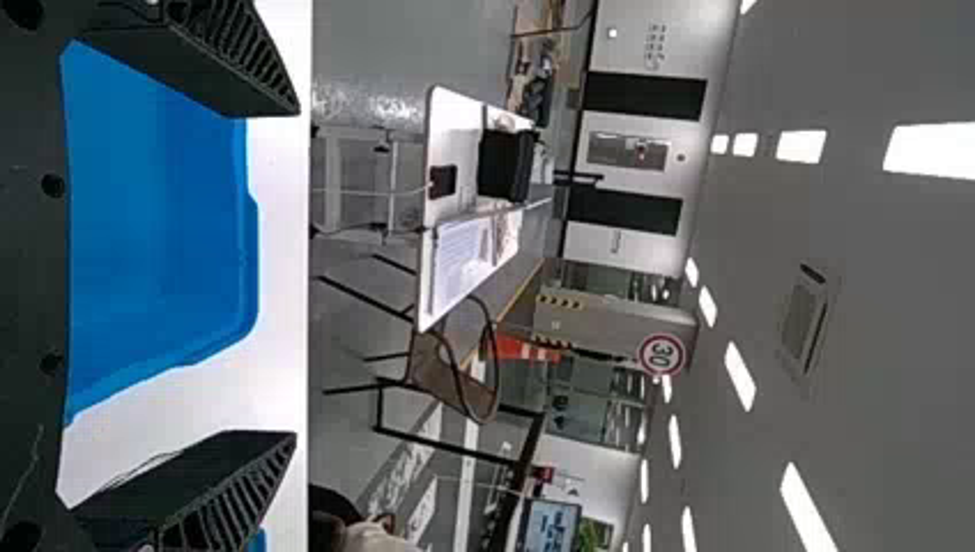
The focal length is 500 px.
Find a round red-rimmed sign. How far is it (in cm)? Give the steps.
Position in the image: (661, 355)
Opposite edges: (635, 357), (685, 350)
Apparent size = sqrt((685 - 635)^2 + (357 - 350)^2) = 50 px
Actual size ≈ 48.5 cm
Depth = focal length * actual size / apparent size = 500 * 48.5 / 50 = 485.0 cm
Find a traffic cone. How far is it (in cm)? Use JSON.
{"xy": [511, 348], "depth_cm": 490.5}
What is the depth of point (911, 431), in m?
2.523
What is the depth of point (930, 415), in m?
2.409
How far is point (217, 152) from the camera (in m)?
0.397
